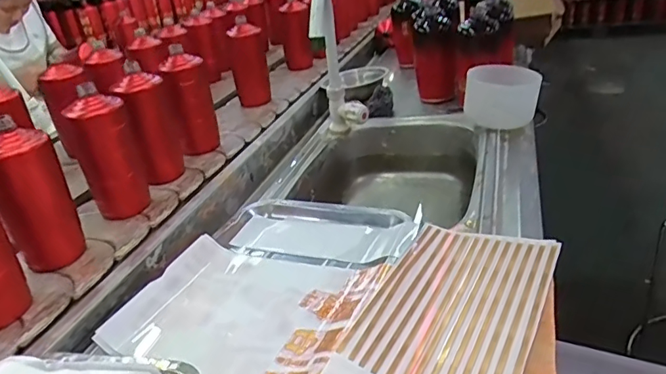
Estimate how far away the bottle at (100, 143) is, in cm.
76.9
